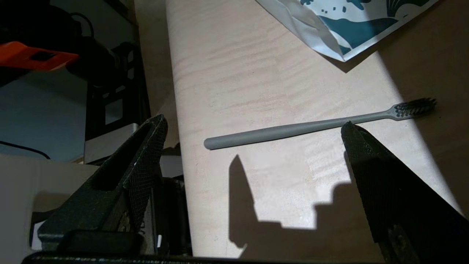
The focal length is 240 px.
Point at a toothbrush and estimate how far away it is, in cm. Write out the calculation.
Location: (301, 128)
Opposite edges: (206, 147), (435, 105)
Size in pixels = sqrt((435 - 206)**2 + (147 - 105)**2) = 233 px
Actual size ~ 17.7 cm
Depth = focal length * actual size / size in pixels = 240 * 17.7 / 233 = 18.2 cm
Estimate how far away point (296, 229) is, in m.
0.177
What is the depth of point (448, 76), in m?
0.167
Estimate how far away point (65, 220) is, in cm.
6.4
